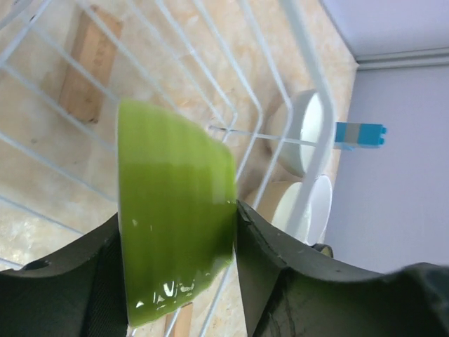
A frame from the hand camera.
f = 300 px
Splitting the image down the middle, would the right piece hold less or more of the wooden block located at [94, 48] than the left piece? Less
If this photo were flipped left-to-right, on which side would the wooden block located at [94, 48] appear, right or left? Right
